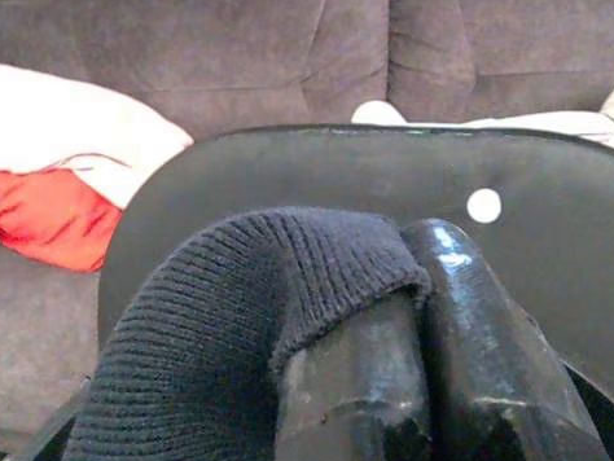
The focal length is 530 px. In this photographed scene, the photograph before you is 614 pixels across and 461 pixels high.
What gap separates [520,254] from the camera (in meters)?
0.32

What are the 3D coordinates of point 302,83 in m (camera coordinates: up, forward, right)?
(0.272, 0.967, -0.009)

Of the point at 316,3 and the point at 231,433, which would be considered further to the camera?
the point at 316,3

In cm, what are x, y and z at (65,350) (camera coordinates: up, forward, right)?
(-16.3, 72.0, -32.9)

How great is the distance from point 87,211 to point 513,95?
72.8 centimetres

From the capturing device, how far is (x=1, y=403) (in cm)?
77.0

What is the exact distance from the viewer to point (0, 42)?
3.615 ft

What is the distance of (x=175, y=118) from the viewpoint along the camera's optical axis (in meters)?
1.01

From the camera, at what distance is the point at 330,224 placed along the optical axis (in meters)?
0.08

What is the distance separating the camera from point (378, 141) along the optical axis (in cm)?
35.0

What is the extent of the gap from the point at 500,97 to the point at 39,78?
818 millimetres

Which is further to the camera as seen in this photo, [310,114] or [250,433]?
[310,114]

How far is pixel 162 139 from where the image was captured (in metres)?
0.95

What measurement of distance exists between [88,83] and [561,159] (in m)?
0.96

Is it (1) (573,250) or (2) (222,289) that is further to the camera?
(1) (573,250)

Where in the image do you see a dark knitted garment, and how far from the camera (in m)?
(209,369), 0.078 m

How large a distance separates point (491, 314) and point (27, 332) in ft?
2.62

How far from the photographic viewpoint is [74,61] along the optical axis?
104.9 centimetres
